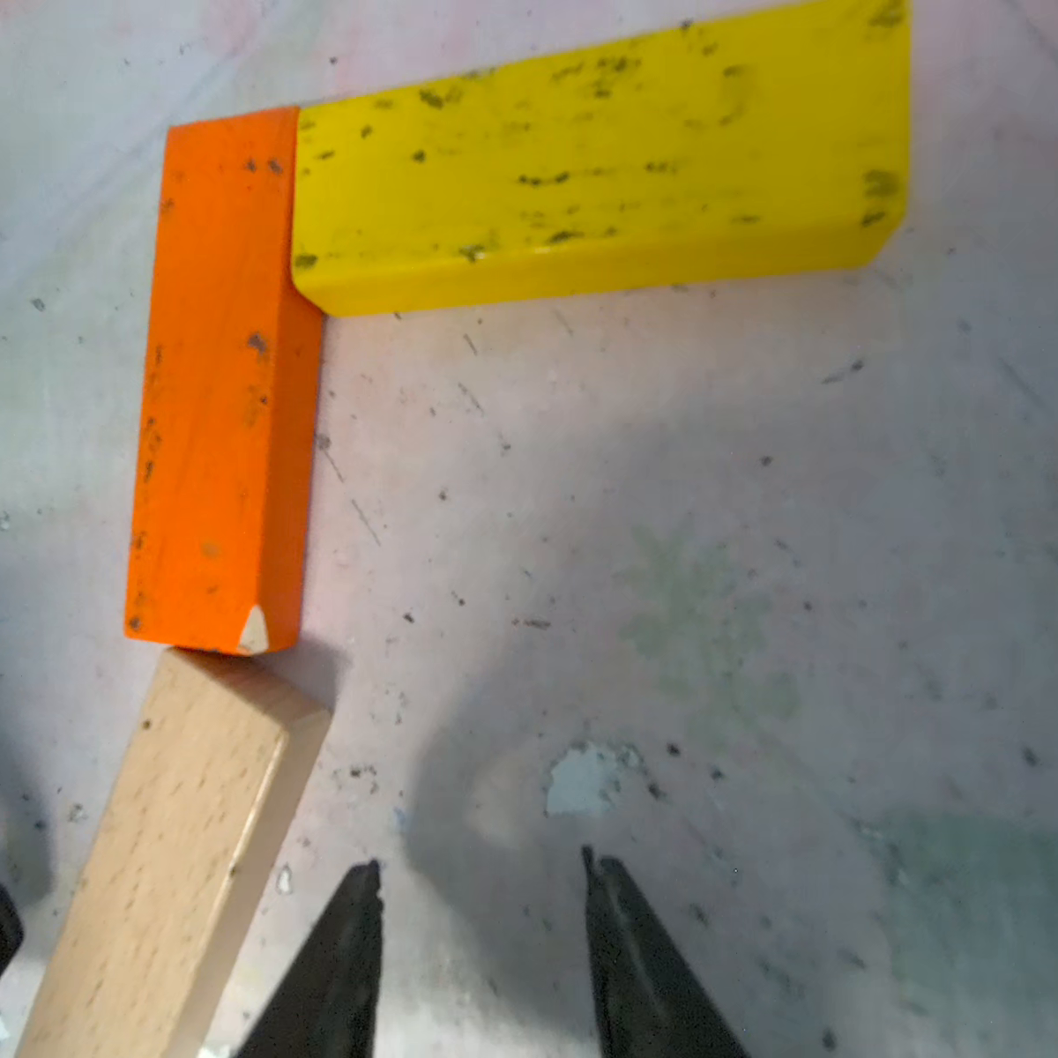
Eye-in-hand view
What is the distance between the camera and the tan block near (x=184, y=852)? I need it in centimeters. 10.5
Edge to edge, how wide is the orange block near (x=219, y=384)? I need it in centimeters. 3.1
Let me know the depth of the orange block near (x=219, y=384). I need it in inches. 4.1
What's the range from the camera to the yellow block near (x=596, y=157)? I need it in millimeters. 87
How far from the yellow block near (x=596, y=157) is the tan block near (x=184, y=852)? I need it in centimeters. 12.6
